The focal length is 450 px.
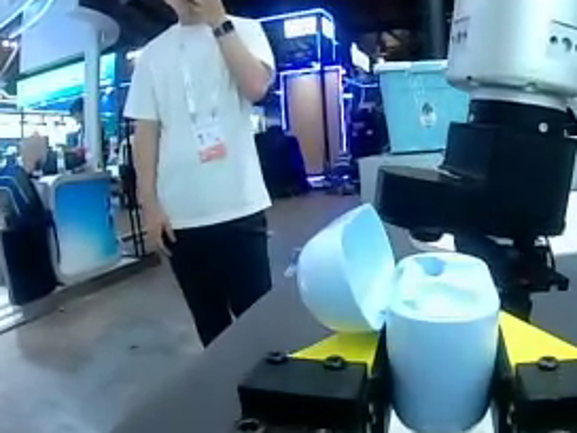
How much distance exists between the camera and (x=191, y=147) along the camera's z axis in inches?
47.80

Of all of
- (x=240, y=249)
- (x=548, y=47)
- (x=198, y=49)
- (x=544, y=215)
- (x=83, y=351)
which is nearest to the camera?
(x=548, y=47)

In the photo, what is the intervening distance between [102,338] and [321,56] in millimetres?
4279

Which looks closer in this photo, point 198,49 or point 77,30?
point 198,49

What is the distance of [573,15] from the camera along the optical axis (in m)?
0.184

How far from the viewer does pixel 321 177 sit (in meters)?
5.406

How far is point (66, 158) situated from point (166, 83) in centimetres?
220.9

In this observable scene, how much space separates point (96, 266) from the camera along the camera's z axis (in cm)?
308.1

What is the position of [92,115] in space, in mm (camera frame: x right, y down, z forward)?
(-1601, -694, 3246)

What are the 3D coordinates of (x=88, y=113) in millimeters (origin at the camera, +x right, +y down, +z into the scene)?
(-1645, -711, 3247)

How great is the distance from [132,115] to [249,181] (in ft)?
1.310

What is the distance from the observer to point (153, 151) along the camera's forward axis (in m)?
1.252

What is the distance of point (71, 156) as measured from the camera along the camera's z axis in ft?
9.933

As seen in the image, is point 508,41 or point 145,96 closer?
point 508,41

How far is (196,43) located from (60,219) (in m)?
2.148

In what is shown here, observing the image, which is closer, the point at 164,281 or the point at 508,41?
the point at 508,41

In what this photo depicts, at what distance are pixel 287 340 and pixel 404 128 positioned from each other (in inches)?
41.92

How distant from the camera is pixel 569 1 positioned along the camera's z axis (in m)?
0.182

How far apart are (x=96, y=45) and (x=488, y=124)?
11.992 feet

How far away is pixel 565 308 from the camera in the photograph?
1.376ft

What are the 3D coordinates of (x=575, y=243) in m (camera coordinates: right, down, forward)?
(0.521, 0.064, 0.703)

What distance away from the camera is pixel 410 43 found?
523.2 cm

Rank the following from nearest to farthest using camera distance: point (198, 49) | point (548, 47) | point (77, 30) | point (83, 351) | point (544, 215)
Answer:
point (548, 47)
point (544, 215)
point (198, 49)
point (83, 351)
point (77, 30)
